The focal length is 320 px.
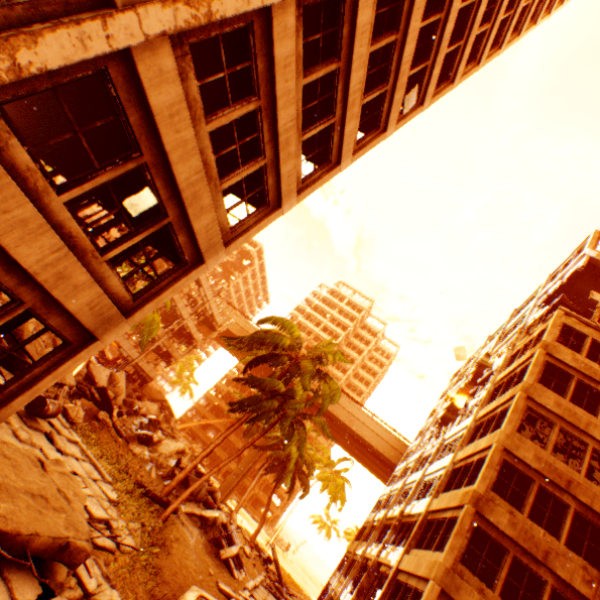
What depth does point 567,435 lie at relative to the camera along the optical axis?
15.2 m

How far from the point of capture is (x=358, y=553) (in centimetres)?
2505

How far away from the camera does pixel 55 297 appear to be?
5972mm

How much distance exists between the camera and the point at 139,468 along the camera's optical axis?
18.0 metres

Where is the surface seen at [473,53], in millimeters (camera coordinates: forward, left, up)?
(16779, -8954, 12642)

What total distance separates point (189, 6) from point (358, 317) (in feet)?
225

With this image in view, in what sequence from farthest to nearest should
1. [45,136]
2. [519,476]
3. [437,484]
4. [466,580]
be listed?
1. [437,484]
2. [519,476]
3. [45,136]
4. [466,580]

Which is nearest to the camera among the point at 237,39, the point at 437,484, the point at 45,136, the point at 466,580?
the point at 237,39

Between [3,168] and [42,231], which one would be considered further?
[42,231]

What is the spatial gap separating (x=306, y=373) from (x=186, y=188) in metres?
12.1

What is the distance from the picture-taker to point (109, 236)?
6679 centimetres

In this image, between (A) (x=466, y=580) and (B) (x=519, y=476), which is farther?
(B) (x=519, y=476)

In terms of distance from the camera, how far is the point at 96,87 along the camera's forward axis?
6.98 m

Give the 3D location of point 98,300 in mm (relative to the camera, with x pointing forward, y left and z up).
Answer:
(6659, 4089, -14)

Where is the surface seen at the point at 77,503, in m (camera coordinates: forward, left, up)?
(6.26, 4.32, -3.96)

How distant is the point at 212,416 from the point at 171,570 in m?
49.8

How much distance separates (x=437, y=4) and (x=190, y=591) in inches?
881

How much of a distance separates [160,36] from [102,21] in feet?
2.77

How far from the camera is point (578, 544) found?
15.0 m

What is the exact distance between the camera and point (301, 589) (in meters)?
36.7

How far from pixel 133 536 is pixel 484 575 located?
65.0 feet

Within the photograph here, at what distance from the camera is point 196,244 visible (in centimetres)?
813

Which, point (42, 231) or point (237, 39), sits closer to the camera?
point (42, 231)
